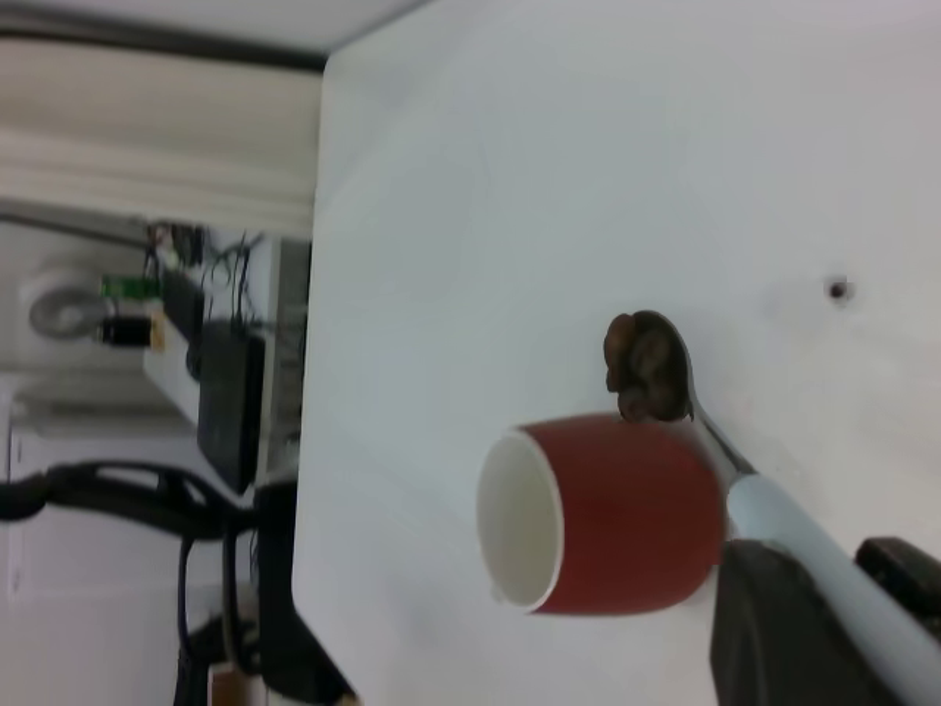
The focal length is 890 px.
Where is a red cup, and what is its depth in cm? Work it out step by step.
Pixel: (603, 515)
Endpoints: (601, 414), (601, 615)
Size in pixels = 615 - 414 = 201 px
Physical size ~ 8.5 cm
Depth = focal length * physical size / size in pixels = 890 * 8.5 / 201 = 37.6 cm
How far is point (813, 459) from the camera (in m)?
0.348
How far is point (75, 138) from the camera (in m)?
0.839
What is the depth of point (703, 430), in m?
0.401
